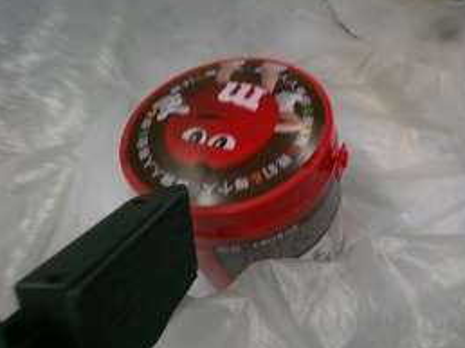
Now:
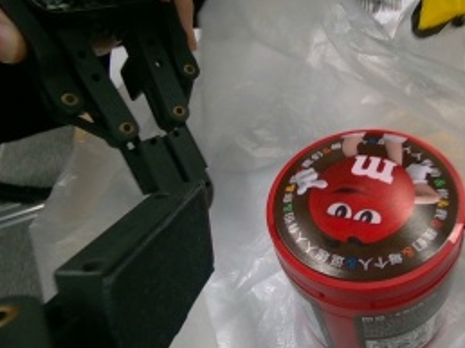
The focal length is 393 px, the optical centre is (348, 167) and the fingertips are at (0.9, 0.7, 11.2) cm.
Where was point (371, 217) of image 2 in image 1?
[225, 142]
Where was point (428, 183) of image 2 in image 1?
[295, 110]
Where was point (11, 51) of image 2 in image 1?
out of view
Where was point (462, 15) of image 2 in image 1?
out of view
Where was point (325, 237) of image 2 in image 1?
[174, 161]
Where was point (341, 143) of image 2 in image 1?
[217, 70]
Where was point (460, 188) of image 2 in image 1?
[329, 116]
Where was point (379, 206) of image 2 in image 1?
[236, 132]
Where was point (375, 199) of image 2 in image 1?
[235, 125]
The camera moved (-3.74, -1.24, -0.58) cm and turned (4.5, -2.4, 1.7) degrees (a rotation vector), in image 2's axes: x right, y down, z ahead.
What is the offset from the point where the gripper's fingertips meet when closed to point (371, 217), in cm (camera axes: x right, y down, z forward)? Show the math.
Same point in image 1: (225, 142)
Lens distortion: small
Without the rotation = (225, 142) rotated by (-4.5, 2.4, -1.7) degrees = (243, 176)
Disparity in x = 243 - 371 = -128 px
Pixels from centre = 243 - 348 = -105 px
Depth = (focal length × move right - pixels from centre × move ahead) / disparity = (393 × (-3.74) - (-105) × (-0.58)) / (-128) = (-1469.82 - 60.9) / (-128) = -1530.72 / (-128) = 12.0 cm
Right of the camera = (x - centre x) × depth / focal length = (371 - 348) × 12.0 / 393 = 0.7 cm
Down from the camera = (y - centre y) × depth / focal length = (217 - 167) × 12.0 / 393 = 1.5 cm
From the fingertips = (right, down, depth) - fingertips = (0.7, 1.5, 12.0) - (0.9, 0.7, 11.2) = (-0.2, 0.8, 0.8) cm
Between the fingers? maybe
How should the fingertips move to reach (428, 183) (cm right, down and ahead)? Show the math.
Same point in image 1: (295, 110)
Lens distortion: small
Without the rotation = (295, 110) rotated by (-4.5, 2.4, -1.7) degrees = (311, 143)
Disparity in x = 311 - 428 = -117 px
Pixels from centre = 311 - 348 = -37 px
Depth = (focal length × move right - pixels from centre × move ahead) / disparity = (393 × (-3.74) - (-37) × (-0.58)) / (-117) = (-1469.82 - 21.46) / (-117) = -1491.28 / (-117) = 12.7 cm
Right of the camera = (x - centre x) × depth / focal length = (428 - 348) × 12.7 / 393 = 2.6 cm
Down from the camera = (y - centre y) × depth / focal length = (183 - 167) × 12.7 / 393 = 0.5 cm
From the fingertips = (right, down, depth) - fingertips = (2.6, 0.5, 12.7) - (0.9, 0.7, 11.2) = (1.7, -0.2, 1.5) cm
Between the fingers? maybe
